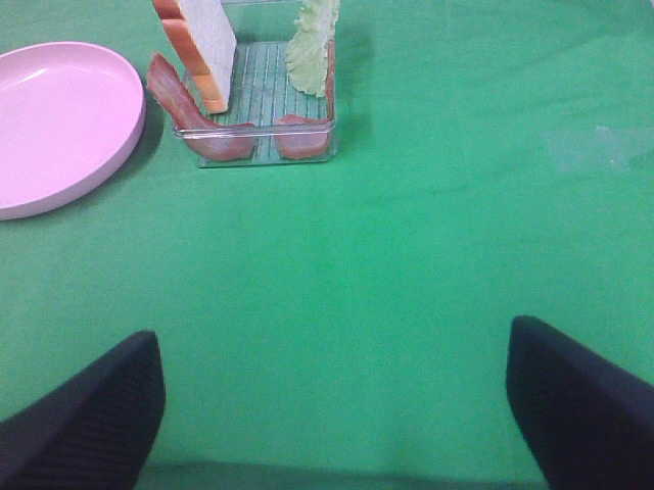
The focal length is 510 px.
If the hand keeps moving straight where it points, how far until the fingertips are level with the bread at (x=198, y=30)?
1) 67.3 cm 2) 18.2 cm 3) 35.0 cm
3
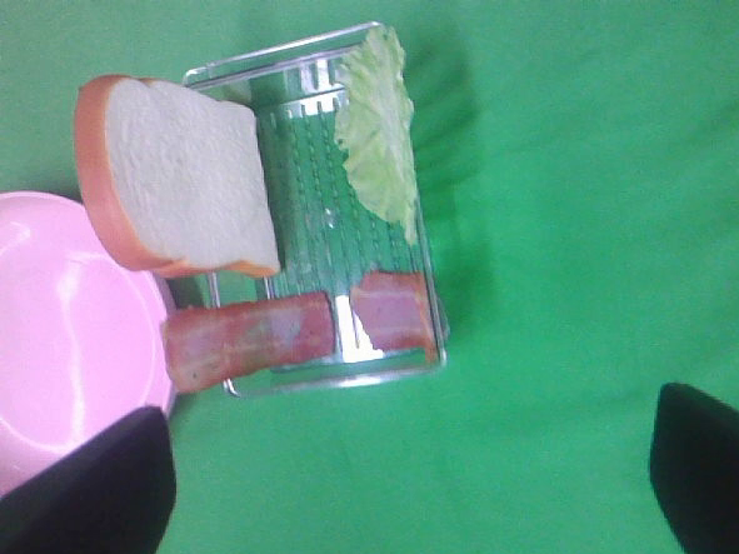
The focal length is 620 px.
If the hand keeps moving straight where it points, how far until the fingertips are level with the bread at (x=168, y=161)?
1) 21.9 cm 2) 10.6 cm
1
